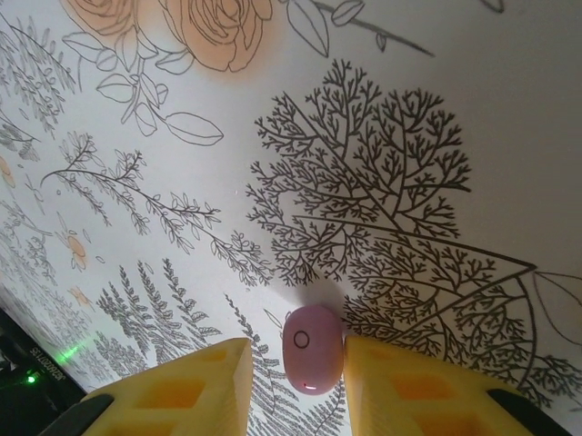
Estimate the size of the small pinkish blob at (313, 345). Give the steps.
Real size ≈ 2.2 cm
Opposite edges: (313, 305), (313, 394)
Size in the image = 394 − 305 = 89 px
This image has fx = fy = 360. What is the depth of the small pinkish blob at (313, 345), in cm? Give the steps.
Depth = focal length × real size / size in the image = 360 × 2.2 / 89 = 8.9 cm
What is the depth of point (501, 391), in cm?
6.2
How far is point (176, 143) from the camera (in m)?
0.099
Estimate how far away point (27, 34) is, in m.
0.116
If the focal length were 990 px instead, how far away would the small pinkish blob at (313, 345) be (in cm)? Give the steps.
Depth = focal length × real size / size in the image = 990 × 2.2 / 89 = 24.5 cm
